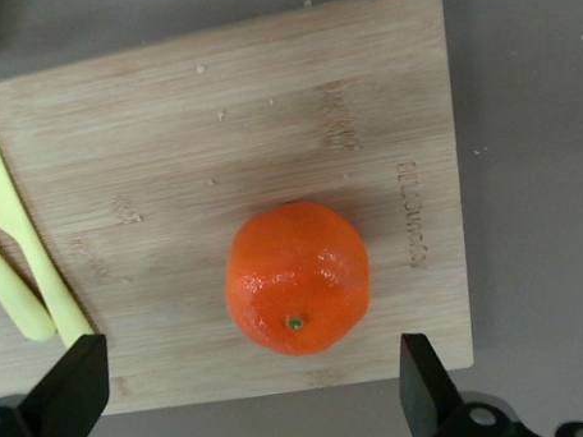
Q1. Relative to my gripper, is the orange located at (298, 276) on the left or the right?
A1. right

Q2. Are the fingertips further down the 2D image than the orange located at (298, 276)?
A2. yes

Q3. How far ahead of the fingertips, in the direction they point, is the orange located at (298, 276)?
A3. 0.056 m

